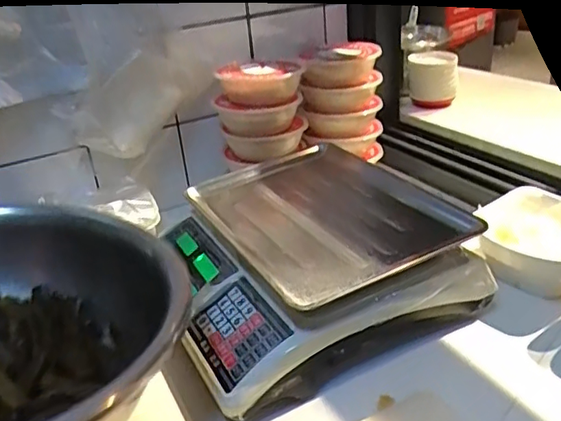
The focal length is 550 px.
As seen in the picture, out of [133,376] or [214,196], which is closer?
[133,376]

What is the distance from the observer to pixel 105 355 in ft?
1.878

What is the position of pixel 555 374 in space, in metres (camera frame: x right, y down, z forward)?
(0.281, 0.167, 0.562)

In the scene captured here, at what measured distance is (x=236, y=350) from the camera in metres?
0.549

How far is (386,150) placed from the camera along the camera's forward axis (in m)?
1.015

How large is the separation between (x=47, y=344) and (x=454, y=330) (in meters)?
0.438

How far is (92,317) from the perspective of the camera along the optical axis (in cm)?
63.2

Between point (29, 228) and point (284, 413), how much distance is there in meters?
0.360

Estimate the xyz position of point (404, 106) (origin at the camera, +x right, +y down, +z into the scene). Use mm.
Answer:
(259, -218, 1150)

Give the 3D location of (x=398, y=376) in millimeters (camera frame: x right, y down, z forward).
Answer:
(121, 170, 563)

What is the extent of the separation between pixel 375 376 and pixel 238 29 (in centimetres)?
78.1

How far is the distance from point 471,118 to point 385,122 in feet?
0.630

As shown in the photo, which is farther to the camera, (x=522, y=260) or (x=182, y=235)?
(x=182, y=235)

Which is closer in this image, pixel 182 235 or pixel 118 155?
pixel 182 235

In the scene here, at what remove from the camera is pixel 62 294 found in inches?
25.33

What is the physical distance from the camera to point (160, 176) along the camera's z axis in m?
1.078

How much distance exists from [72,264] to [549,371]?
0.533 meters

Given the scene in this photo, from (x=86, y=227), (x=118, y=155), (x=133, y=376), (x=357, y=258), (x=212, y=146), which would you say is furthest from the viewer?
(x=212, y=146)

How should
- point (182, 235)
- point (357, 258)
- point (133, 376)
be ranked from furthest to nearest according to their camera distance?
point (182, 235), point (357, 258), point (133, 376)

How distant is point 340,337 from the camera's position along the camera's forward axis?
0.533 metres

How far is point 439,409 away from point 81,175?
63.6cm

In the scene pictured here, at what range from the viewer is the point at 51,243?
25.13 inches

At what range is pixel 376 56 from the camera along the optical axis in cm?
94.0
